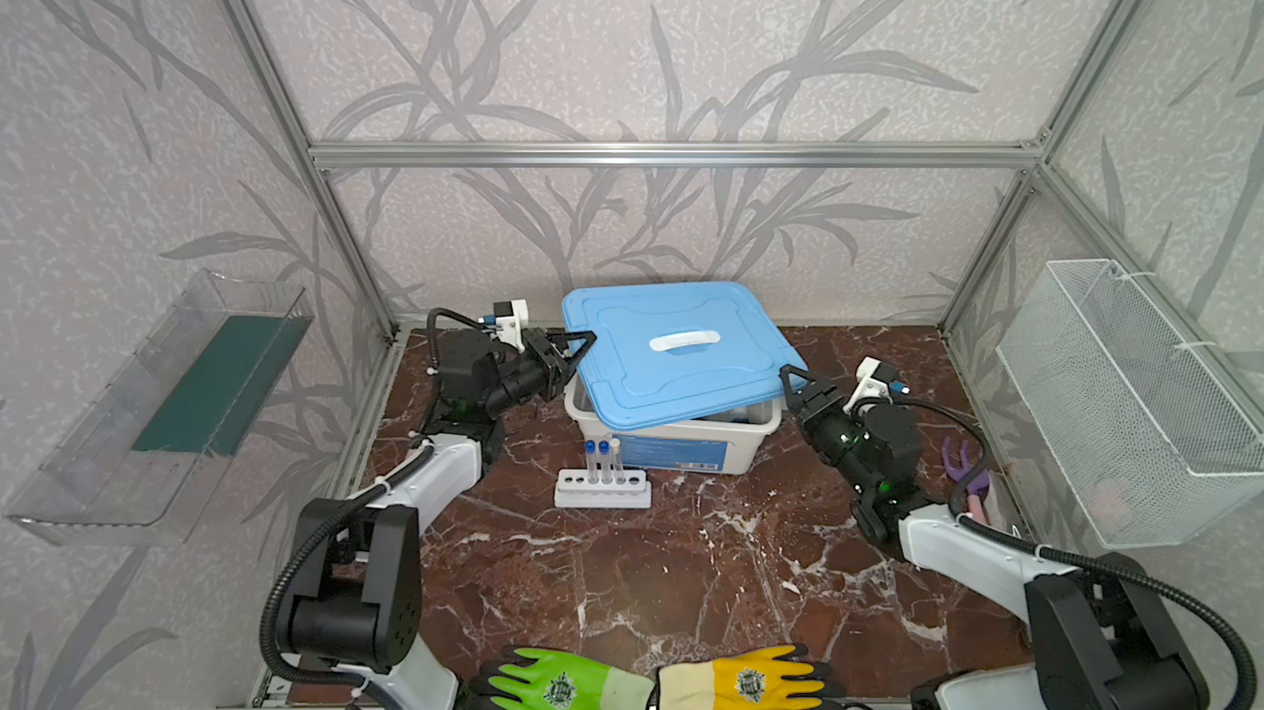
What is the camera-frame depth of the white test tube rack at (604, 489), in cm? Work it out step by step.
True size ≈ 16.3 cm
Edge pixels: (554, 489), (654, 489)
Size in the image = 654 - 554 = 100 px
Focal length ≈ 590 px
Depth = focal length × true size / size in the image = 590 × 16.3 / 100 = 96.2 cm
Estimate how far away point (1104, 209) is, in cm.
87.6
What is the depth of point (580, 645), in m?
0.840
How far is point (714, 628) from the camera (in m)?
0.855
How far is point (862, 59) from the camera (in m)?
0.885
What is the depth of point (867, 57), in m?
0.886
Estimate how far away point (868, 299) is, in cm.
125.6
